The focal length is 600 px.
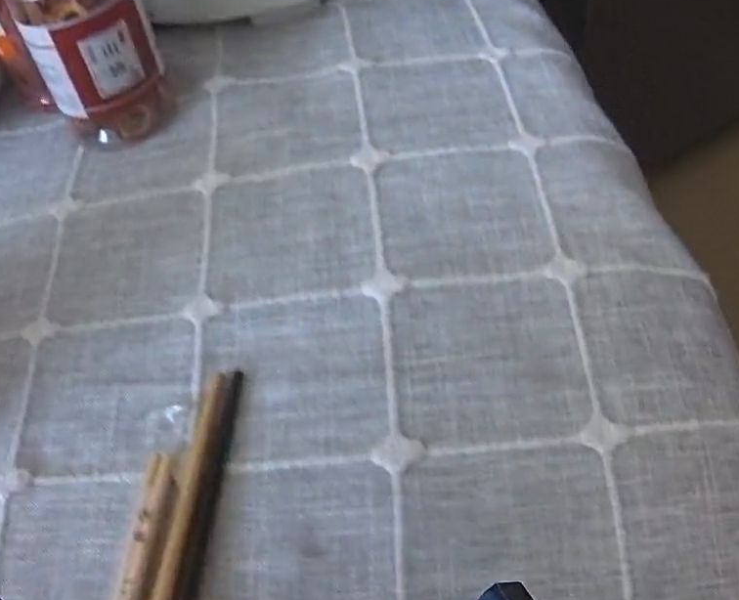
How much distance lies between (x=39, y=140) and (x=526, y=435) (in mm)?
295

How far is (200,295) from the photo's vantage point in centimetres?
28.6

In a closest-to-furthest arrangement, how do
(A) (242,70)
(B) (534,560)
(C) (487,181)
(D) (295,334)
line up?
(B) (534,560) < (D) (295,334) < (C) (487,181) < (A) (242,70)

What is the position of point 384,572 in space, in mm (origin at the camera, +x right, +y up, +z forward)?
(6, -85, 215)

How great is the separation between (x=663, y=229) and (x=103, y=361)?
0.789 ft

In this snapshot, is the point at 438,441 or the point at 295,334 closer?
the point at 438,441

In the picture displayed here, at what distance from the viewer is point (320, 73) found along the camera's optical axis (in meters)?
0.363

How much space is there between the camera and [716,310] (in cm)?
27.2

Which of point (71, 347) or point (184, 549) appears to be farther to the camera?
point (71, 347)

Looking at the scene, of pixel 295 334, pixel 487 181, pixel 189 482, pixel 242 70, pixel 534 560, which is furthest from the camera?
pixel 242 70

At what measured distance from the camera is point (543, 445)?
23.6 cm

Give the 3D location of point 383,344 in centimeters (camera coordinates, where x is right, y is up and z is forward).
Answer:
(0.5, -1.6, 26.5)

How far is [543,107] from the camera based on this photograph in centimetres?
33.4

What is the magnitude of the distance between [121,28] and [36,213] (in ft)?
0.331

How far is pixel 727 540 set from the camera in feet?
0.681

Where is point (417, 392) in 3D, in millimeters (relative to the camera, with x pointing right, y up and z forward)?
(17, -32, 252)

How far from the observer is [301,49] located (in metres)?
0.378

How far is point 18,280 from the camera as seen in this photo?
301 millimetres

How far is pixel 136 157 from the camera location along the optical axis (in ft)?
1.116

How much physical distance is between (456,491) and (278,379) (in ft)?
0.255

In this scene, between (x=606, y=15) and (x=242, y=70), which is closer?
(x=242, y=70)

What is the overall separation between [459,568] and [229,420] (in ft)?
0.317

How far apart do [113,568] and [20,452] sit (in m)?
0.066
